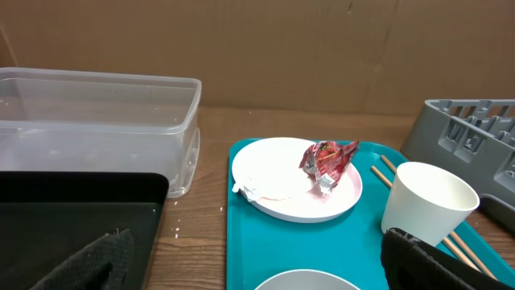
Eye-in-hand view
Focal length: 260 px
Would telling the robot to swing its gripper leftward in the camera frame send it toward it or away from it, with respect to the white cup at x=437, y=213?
away from it
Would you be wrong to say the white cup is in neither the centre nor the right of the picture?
yes
